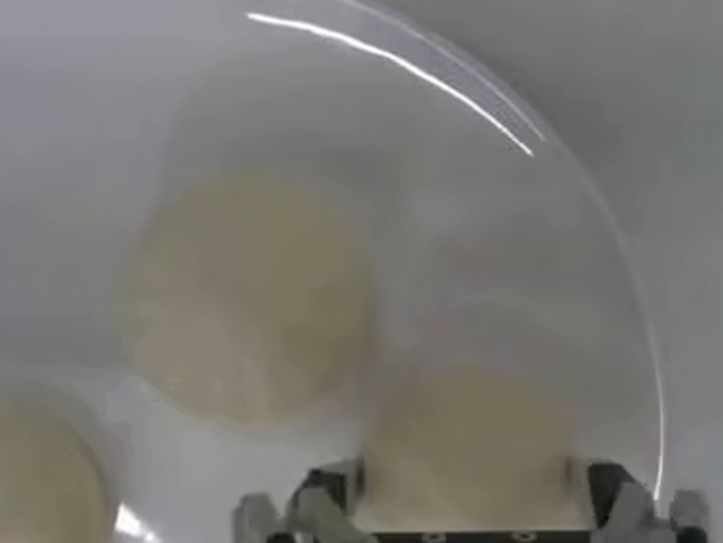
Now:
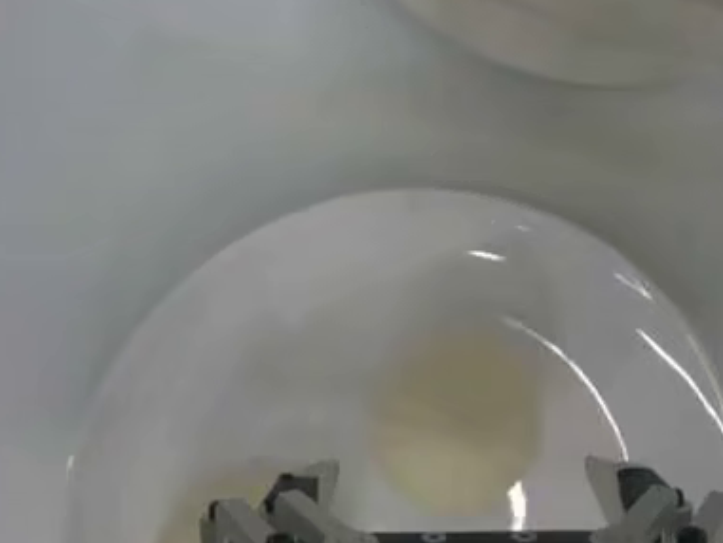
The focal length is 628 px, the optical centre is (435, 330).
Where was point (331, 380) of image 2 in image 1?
[61, 249]
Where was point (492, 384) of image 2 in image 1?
[298, 240]
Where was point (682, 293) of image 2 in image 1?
[554, 108]
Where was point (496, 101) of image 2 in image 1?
out of view
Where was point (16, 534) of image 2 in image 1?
out of view
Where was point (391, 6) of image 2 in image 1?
out of view
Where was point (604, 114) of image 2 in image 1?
out of view
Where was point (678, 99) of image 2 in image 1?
out of view
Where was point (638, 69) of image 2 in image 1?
out of view
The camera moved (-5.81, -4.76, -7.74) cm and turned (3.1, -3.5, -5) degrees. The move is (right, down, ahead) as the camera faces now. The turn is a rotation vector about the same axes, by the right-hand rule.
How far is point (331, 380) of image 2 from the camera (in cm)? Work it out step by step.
Same point in image 1: (61, 249)
Lens distortion: small
Corrected for the turn = (61, 249) rotated by (-3.1, 3.5, 5) degrees = (120, 256)
Disparity in x = 120 - 331 = -211 px
Pixels from centre = 120 - 435 = -315 px
Depth = (focal length × move right - pixels from centre × move ahead) / disparity = (628 × (-5.81) - (-315) × (-7.74)) / (-211) = (-3648.68 - 2438.1) / (-211) = -6086.78 / (-211) = 28.8 cm
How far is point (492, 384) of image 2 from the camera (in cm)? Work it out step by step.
Same point in image 1: (298, 240)
Lens distortion: small
Corrected for the turn = (298, 240) rotated by (-3.1, 3.5, 5) degrees = (345, 265)
Disparity in x = 345 - 492 = -147 px
Pixels from centre = 345 - 435 = -90 px
Depth = (focal length × move right - pixels from centre × move ahead) / disparity = (628 × (-5.81) - (-90) × (-7.74)) / (-147) = (-3648.68 - 696.6) / (-147) = -4345.28 / (-147) = 29.6 cm
